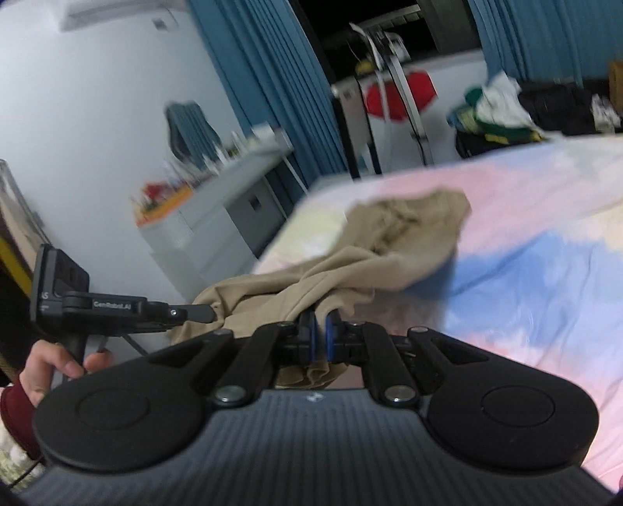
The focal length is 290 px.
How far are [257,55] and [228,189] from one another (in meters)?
1.076

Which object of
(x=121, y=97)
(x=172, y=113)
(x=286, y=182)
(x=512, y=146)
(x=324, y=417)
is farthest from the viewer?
(x=286, y=182)

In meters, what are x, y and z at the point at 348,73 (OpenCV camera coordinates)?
(0.263, -1.354, 2.036)

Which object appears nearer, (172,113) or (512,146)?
(512,146)

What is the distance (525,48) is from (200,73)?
2.178 metres

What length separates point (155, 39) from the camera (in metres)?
1.363

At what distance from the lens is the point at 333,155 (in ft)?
6.563

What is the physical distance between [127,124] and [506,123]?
6.442 ft

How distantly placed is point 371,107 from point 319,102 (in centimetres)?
53.7

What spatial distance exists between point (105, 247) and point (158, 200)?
14.95 inches

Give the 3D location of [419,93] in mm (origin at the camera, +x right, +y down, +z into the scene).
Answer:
(546, -775, 1297)

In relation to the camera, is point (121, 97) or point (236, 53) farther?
point (236, 53)

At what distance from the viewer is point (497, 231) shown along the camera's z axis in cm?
47.7

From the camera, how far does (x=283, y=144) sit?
1.955 m

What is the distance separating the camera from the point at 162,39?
141.1 centimetres

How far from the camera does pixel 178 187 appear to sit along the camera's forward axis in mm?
1383

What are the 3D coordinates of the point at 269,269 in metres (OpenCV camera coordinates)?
(-0.116, 0.070, 0.716)

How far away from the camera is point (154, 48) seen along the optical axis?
1.375 meters

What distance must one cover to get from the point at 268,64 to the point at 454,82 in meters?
1.266

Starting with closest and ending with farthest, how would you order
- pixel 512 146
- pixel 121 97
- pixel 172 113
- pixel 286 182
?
1. pixel 512 146
2. pixel 121 97
3. pixel 172 113
4. pixel 286 182

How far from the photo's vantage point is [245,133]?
211.9 cm

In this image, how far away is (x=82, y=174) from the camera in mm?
1067
